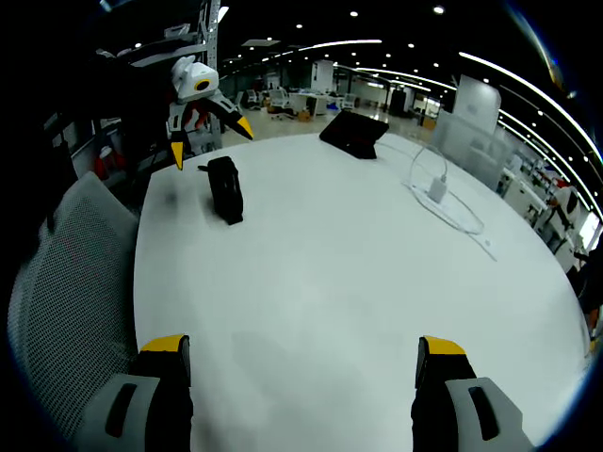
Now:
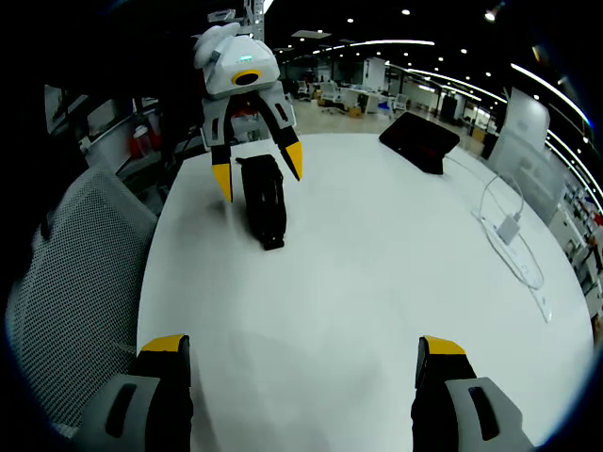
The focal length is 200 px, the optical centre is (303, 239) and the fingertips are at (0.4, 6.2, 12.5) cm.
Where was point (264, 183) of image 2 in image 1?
[225, 175]
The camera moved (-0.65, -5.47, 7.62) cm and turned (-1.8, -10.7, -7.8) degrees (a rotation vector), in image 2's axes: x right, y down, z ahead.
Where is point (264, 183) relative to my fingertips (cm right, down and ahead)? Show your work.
Same point in image 1: (225, 175)
Lens distortion: too large to triangulate
Depth ≈ 22.5 cm
Right of the camera ≈ -4.6 cm
Down from the camera ≈ -6.6 cm
Offset = (right, down, depth) - fingertips = (-4.6, -6.6, 22.5) - (0.4, 6.2, 12.5) = (-5.0, -12.8, 10.0) cm
Between the fingers? no
